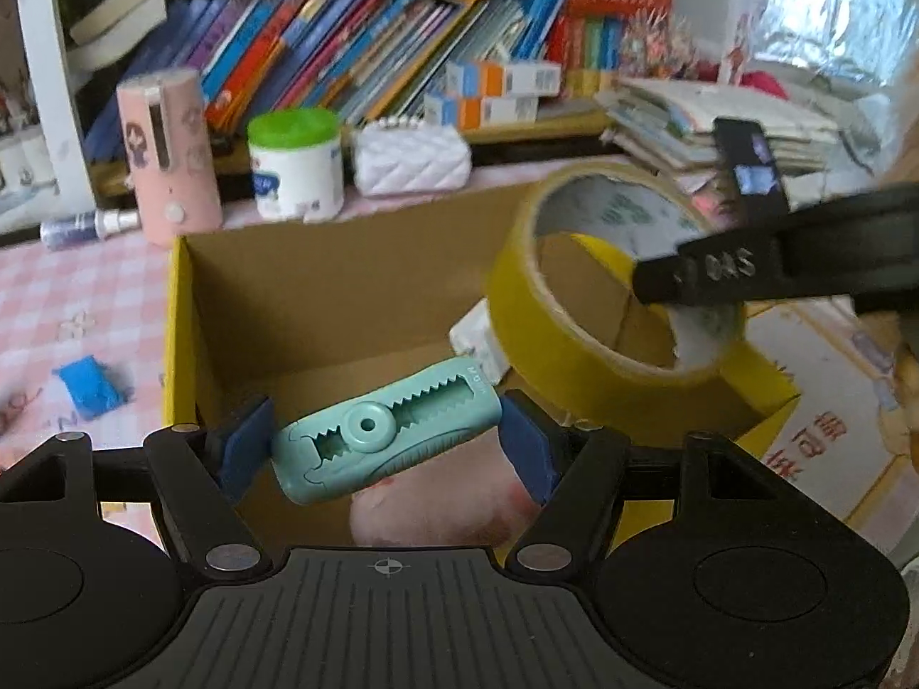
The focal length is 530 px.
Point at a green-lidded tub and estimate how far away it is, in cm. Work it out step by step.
Location: (297, 164)
Endpoints: (251, 167), (342, 162)
Span in the image = sqrt((342 - 251)^2 + (167 - 162)^2) = 91 px
Physical span: about 8.7 cm
Depth = focal length * physical span / span in the image = 530 * 8.7 / 91 = 50.7 cm
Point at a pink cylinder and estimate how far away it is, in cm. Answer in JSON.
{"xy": [169, 153], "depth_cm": 43.9}
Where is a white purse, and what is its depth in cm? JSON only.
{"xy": [411, 157], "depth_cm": 54.1}
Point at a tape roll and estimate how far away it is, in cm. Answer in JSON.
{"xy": [595, 281], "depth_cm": 29.6}
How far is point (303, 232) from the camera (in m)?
0.30
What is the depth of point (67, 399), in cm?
32.2
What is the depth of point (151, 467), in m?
0.08
